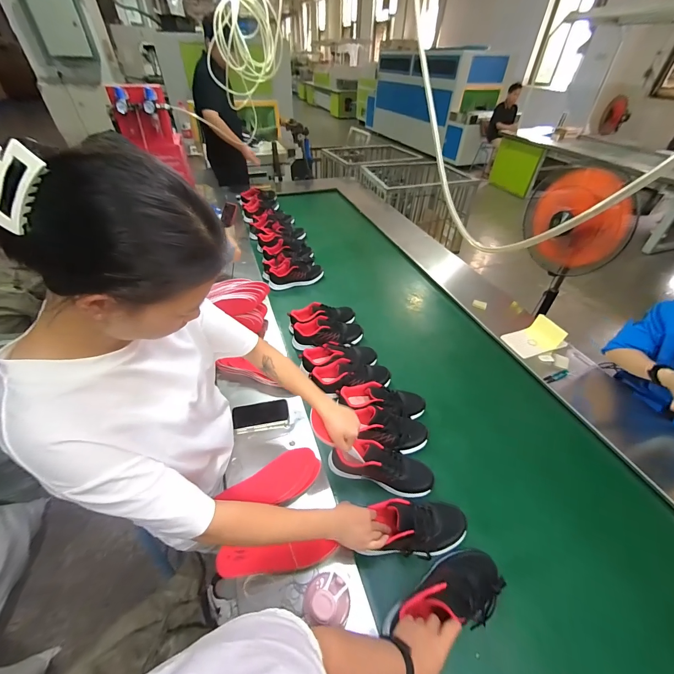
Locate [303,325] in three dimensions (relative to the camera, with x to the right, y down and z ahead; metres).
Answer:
(-0.124, -0.043, 1.122)

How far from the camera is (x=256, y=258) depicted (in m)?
1.583

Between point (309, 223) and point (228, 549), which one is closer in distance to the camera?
point (228, 549)

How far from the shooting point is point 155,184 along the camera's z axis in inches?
12.41

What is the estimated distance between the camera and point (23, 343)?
0.422 m

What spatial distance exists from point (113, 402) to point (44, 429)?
0.078 metres

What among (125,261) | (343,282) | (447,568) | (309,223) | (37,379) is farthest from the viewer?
(309,223)

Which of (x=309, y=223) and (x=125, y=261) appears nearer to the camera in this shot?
(x=125, y=261)

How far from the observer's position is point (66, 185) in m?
0.304

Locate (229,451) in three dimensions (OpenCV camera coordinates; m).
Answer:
(-0.269, 0.286, 0.768)

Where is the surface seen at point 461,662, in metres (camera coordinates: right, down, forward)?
(0.234, 0.609, 0.575)

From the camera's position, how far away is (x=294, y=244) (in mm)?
1560

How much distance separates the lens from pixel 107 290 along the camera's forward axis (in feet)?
1.101

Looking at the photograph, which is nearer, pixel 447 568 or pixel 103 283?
pixel 103 283

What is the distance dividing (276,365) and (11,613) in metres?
1.480

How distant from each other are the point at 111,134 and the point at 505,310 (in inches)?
73.00

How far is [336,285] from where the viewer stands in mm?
1493

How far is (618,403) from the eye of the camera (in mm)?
1036

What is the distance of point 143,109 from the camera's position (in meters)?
1.285

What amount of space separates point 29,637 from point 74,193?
1.549 m

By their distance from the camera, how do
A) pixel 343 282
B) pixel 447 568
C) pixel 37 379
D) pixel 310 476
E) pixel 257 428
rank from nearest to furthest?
pixel 37 379 < pixel 447 568 < pixel 310 476 < pixel 257 428 < pixel 343 282

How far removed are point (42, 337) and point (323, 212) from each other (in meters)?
1.922

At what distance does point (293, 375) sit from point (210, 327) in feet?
0.704
